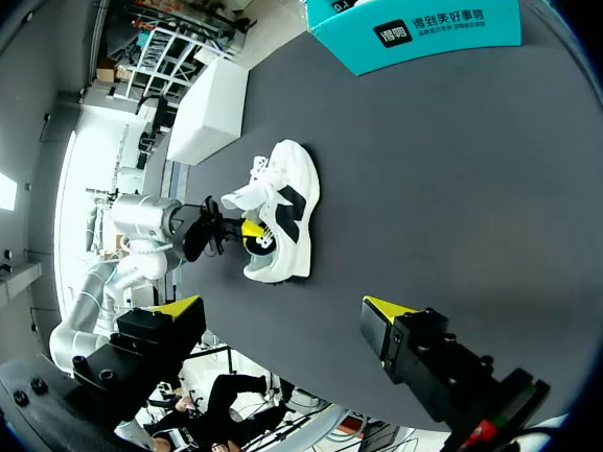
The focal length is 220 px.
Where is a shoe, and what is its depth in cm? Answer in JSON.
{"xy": [281, 193], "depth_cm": 40.1}
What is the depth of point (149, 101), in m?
2.806
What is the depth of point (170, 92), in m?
4.014
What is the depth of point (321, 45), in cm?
44.3
